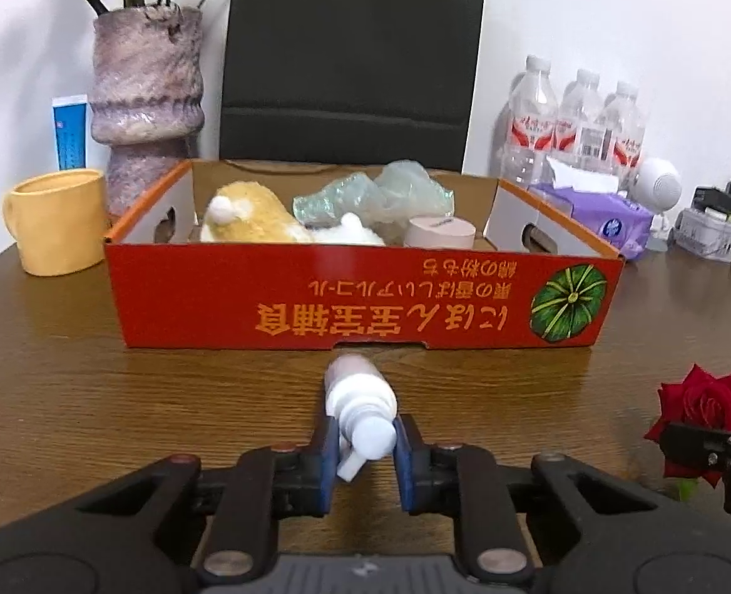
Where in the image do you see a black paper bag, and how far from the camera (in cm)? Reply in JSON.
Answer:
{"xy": [352, 59], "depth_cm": 41.9}

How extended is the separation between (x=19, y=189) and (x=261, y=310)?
29.7 centimetres

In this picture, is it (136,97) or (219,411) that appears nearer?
(219,411)

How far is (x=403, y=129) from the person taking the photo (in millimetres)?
453

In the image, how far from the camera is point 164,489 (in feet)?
0.26

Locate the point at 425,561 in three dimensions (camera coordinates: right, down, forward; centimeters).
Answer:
(0.9, 3.8, 5.9)

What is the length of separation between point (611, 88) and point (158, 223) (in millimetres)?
610

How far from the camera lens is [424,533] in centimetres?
16.9

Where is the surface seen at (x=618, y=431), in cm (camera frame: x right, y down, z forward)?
(14.5, 7.6, 23.2)

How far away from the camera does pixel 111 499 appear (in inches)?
2.91

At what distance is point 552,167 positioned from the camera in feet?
1.67

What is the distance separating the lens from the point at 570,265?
0.905ft

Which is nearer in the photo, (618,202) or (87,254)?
(87,254)

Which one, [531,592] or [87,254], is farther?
[87,254]

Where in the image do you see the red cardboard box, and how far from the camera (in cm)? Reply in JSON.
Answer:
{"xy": [358, 300], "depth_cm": 26.8}

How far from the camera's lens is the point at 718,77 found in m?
0.55

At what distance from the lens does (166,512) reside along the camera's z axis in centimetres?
6.9

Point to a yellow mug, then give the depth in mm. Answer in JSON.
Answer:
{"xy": [55, 222], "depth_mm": 327}

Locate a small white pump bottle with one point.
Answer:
(360, 397)

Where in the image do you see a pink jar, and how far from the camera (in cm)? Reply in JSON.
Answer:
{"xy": [440, 234], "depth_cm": 34.6}

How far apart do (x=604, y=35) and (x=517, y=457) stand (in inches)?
23.84

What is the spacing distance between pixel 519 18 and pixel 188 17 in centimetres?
40.7

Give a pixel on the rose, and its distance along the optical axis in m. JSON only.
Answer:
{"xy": [706, 400], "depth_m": 0.171}
